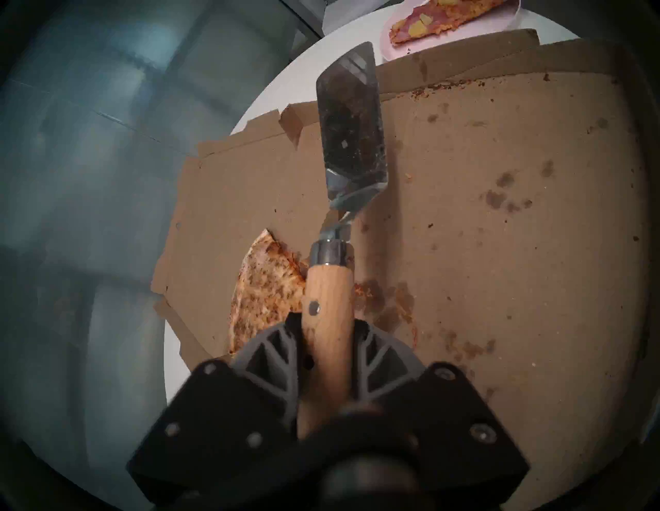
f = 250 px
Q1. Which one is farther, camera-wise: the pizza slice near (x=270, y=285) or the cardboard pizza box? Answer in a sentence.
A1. It would be the pizza slice.

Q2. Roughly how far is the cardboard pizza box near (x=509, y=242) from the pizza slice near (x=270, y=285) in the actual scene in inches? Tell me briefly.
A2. Around 9.9 inches, point to point.

